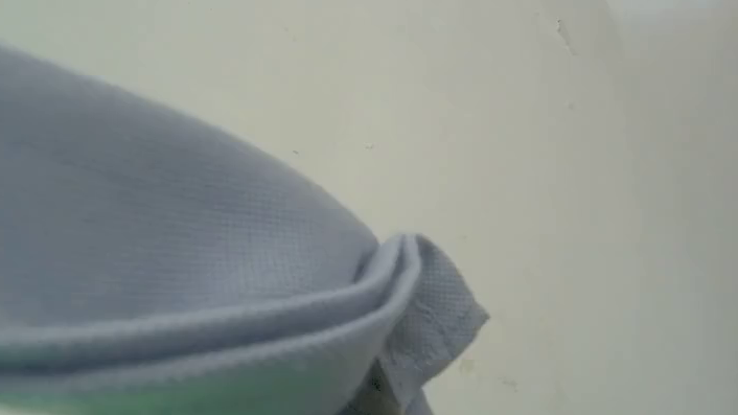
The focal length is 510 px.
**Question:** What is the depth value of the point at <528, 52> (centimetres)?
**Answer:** Maybe 56.0 cm.

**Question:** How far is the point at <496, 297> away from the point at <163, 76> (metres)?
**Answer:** Roughly 0.377 m.

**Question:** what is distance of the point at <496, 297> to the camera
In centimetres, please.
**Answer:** About 50.1 cm.

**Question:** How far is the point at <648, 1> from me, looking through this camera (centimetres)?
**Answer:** Looks like 59.8 cm.

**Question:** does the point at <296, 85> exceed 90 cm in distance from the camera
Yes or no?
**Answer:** no

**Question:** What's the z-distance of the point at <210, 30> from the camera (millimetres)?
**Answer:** The camera is 509 mm from the point at <210, 30>.

